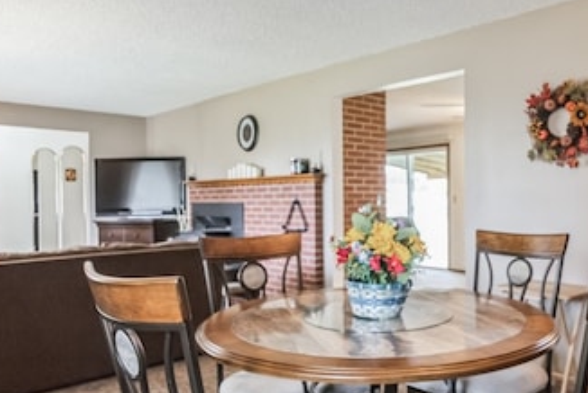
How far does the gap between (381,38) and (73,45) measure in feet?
7.72

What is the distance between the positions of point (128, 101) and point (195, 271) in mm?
3663

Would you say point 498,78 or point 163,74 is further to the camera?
point 163,74

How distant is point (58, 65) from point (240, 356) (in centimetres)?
449

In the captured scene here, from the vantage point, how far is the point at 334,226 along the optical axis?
4.82 meters

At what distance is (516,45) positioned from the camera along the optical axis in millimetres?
3221

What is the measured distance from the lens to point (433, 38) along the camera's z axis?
379 cm

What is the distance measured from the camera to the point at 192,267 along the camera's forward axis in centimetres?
401

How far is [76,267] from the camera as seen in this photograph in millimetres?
3623

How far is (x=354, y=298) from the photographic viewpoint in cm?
176

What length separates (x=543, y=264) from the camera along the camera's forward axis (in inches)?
120

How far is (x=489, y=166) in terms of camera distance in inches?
134

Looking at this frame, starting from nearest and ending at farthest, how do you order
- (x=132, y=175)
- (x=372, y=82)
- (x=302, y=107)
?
(x=372, y=82), (x=302, y=107), (x=132, y=175)

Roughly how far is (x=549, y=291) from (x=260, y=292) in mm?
1556

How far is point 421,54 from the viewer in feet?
12.8

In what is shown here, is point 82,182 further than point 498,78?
Yes

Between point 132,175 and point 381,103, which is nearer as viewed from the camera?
point 381,103

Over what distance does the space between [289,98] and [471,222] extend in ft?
8.16

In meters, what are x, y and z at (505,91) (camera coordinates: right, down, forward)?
(1.39, -0.70, 3.29)

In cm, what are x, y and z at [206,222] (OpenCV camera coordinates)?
(-94, 30, 644)

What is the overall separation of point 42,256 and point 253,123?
2.79 m

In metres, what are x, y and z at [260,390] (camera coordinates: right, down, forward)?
(-0.10, 0.71, 2.01)

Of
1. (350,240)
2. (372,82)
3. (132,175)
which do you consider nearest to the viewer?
(350,240)
